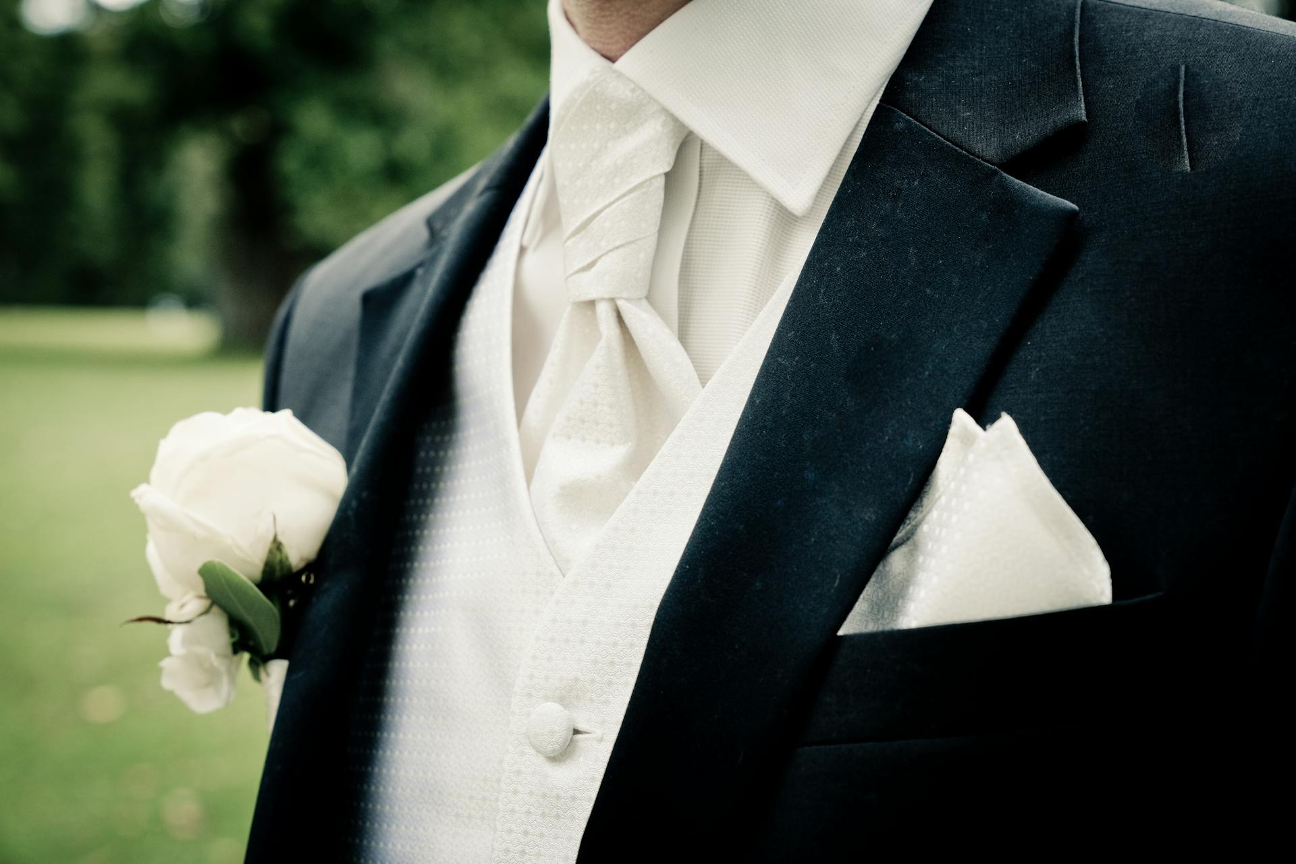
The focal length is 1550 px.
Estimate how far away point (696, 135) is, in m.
0.50
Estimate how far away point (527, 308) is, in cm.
54.6
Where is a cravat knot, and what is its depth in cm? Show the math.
Location: (612, 183)
Edges: (607, 297), (615, 69)
Size in the image = √((615 - 607)² + (297 - 69)²) = 228 px
True size ≈ 7.5 cm
Distance = focal length × true size / size in the image = 1550 × 7.5 / 228 = 51.0 cm
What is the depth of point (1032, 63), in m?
0.46
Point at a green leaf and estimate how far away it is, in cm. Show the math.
Location: (243, 605)
Edges: (206, 562), (277, 645)
Size in the image = √((277 - 206)² + (645 - 562)²) = 109 px
True size ≈ 3.6 cm
Distance = focal length × true size / size in the image = 1550 × 3.6 / 109 = 51.2 cm
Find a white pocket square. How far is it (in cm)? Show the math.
Location: (984, 540)
Edges: (839, 631), (1064, 502)
Size in the image = √((1064 - 839)² + (631 - 502)²) = 259 px
True size ≈ 6.8 cm
Distance = focal length × true size / size in the image = 1550 × 6.8 / 259 = 40.7 cm
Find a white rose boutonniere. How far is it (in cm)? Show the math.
Location: (235, 543)
Edges: (204, 711), (258, 411)
Size in the image = √((258 - 204)² + (711 - 411)²) = 305 px
True size ≈ 10.2 cm
Distance = focal length × true size / size in the image = 1550 × 10.2 / 305 = 51.8 cm
